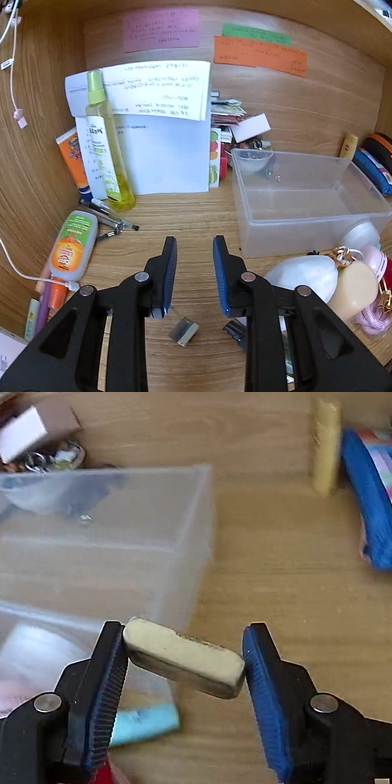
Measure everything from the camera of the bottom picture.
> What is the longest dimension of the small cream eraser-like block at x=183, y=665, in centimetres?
That's around 3.9 centimetres.
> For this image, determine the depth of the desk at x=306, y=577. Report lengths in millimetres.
It's 285 millimetres away.
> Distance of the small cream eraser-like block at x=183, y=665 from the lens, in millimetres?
Close to 105 millimetres.
